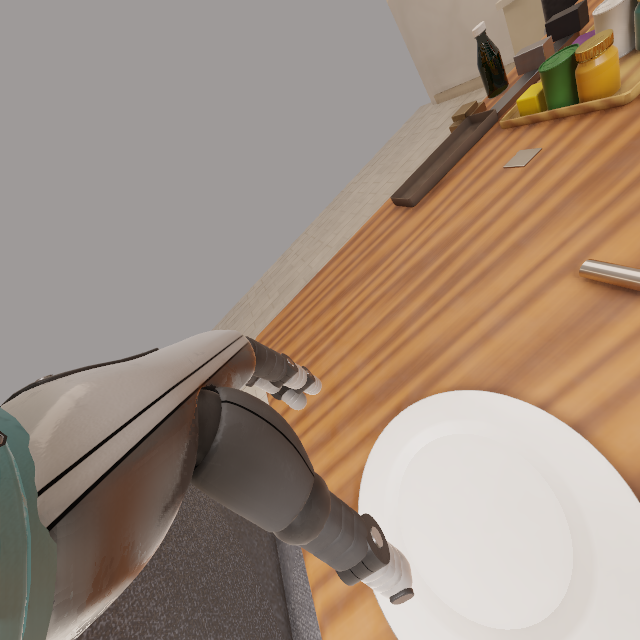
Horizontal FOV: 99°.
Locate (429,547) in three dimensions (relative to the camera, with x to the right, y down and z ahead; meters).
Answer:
(0.123, 0.256, 0.307)

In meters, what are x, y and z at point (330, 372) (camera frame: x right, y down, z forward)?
(0.023, 0.114, 0.595)

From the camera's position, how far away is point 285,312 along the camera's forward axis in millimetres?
921

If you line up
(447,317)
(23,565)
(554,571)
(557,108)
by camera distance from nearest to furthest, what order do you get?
(23,565), (554,571), (447,317), (557,108)

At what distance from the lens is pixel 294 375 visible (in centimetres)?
17.4

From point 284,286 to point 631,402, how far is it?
298.0 centimetres

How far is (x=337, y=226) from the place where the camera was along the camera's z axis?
10.224ft

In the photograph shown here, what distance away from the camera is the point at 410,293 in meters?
0.572

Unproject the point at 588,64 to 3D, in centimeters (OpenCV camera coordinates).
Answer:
(48.4, -46.1, 49.3)

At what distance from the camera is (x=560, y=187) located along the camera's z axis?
477mm

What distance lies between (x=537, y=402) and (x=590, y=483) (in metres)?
0.090

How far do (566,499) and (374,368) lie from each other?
11.87 inches

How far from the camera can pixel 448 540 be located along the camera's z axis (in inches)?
11.81

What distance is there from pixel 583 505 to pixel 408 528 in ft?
0.582

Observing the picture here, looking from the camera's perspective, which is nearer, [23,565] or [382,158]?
[23,565]

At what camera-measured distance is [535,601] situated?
0.238 metres

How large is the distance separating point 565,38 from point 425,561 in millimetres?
1207

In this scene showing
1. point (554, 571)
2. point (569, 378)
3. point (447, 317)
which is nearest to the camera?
point (554, 571)

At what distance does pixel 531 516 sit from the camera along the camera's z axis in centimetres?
26.9

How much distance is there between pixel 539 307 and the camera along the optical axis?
0.383 m

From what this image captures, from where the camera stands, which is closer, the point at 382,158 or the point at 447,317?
the point at 447,317

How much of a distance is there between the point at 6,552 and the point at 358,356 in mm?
547
